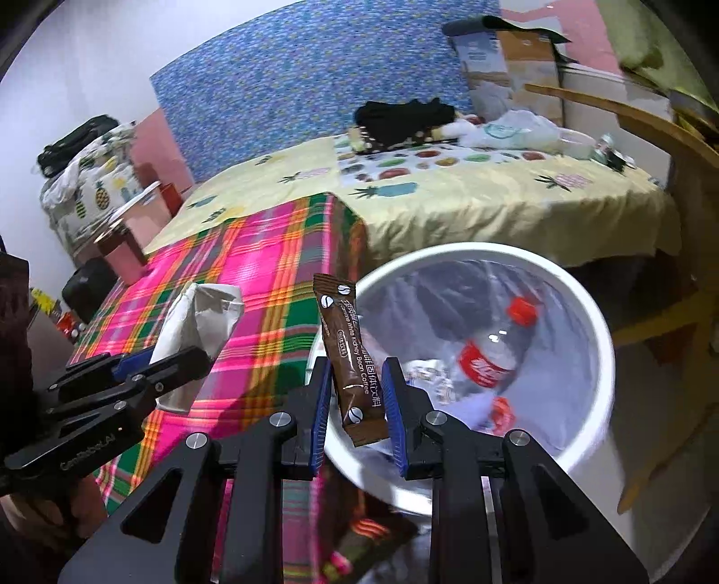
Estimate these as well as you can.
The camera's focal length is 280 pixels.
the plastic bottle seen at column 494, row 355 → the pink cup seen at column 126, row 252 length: 66.1 cm
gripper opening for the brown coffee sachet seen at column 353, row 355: 1.7 cm
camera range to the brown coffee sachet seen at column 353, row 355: 11.8 cm
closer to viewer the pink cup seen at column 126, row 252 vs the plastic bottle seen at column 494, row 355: the plastic bottle
